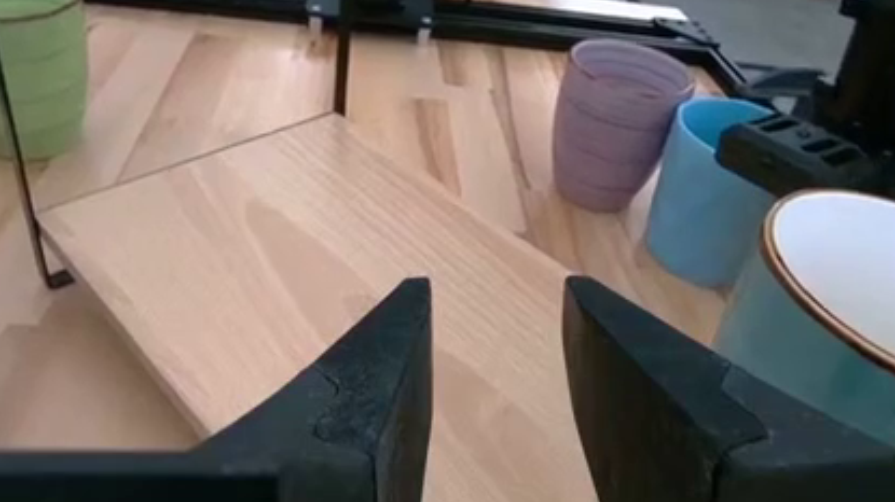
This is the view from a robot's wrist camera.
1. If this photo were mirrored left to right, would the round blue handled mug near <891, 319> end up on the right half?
no
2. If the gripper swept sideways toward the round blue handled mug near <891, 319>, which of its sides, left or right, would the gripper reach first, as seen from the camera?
left
